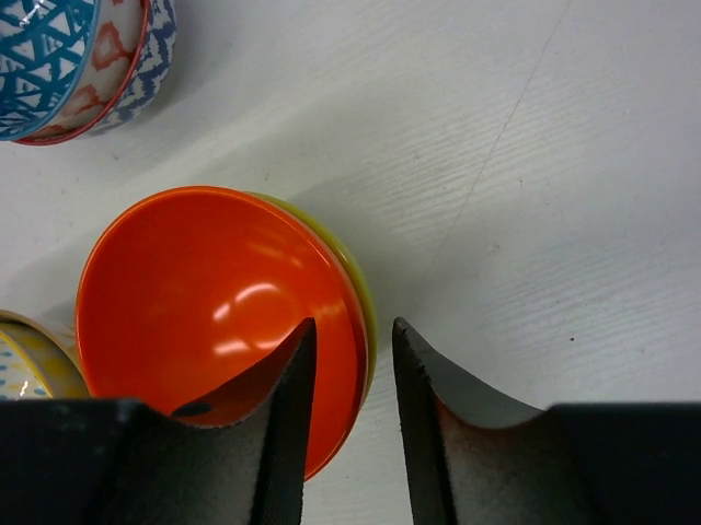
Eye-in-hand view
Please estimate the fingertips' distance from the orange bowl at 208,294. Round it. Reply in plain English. From the fingertips, the distance to the orange bowl at 208,294 comes to 8 cm.
